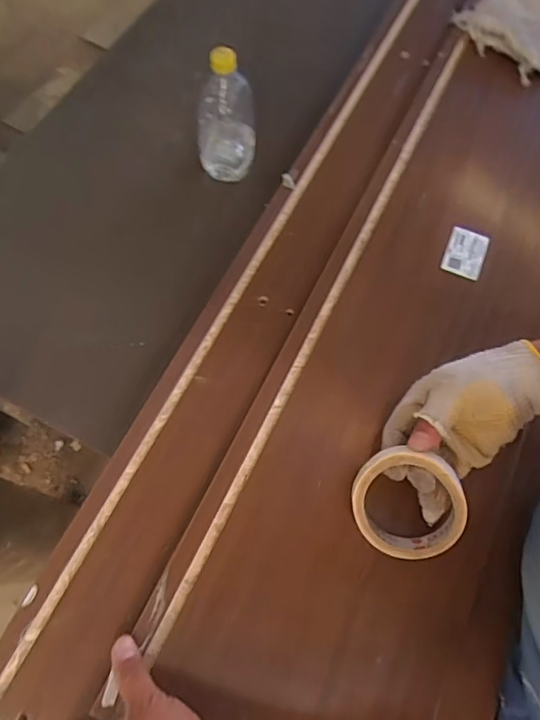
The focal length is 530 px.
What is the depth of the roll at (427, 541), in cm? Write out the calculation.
Opposite edges: (351, 504), (467, 504)
True size ≈ 9.8 cm
Size in pixels = 467 − 351 = 116 px
Distance = focal length × true size / size in pixels = 530 × 9.8 / 116 = 44.8 cm
